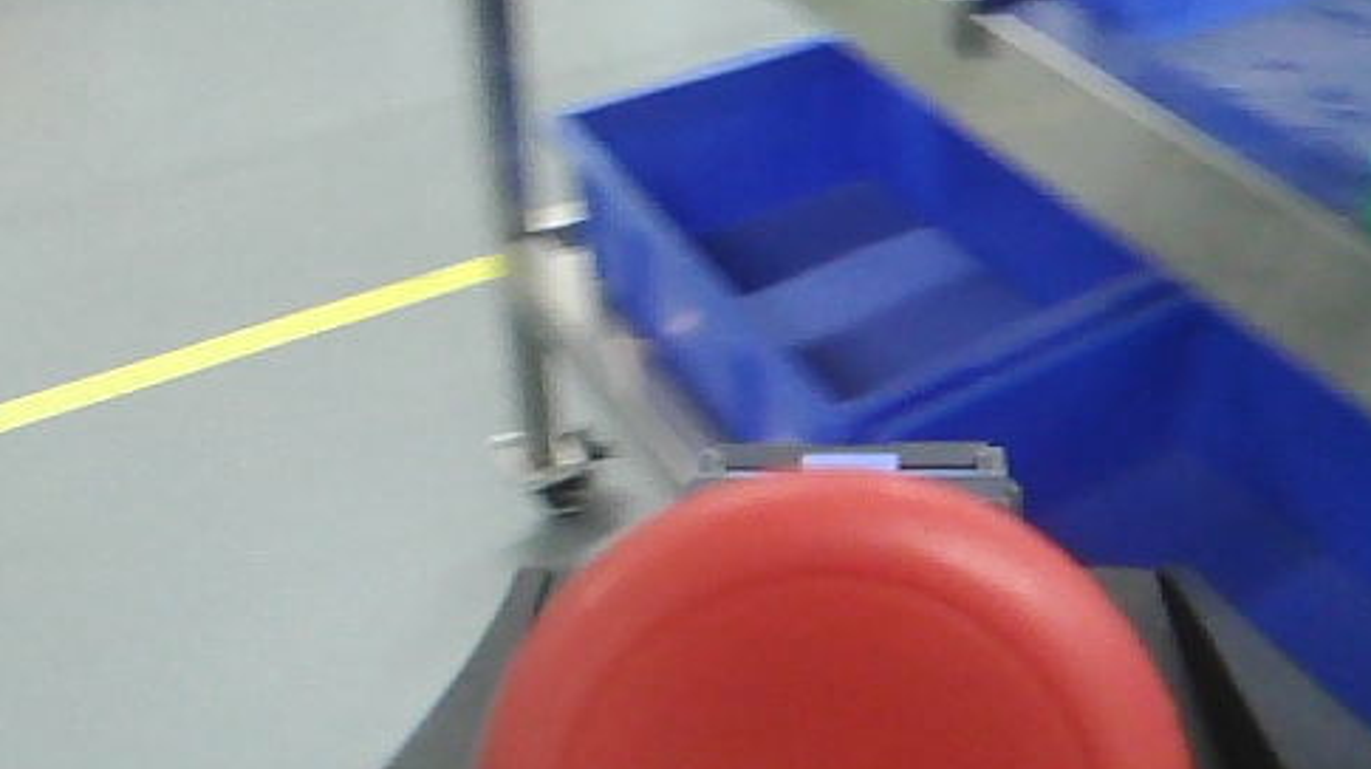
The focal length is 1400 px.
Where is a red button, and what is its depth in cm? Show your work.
Location: (835, 756)
Opposite edges: (487, 733), (1183, 733)
Size in the image = 1183 - 487 = 696 px
True size ≈ 4.0 cm
Distance = focal length · true size / size in the image = 1400 · 4.0 / 696 = 8.0 cm
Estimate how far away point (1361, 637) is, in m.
0.97
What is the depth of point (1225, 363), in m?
1.04
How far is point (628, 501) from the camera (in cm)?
160.5
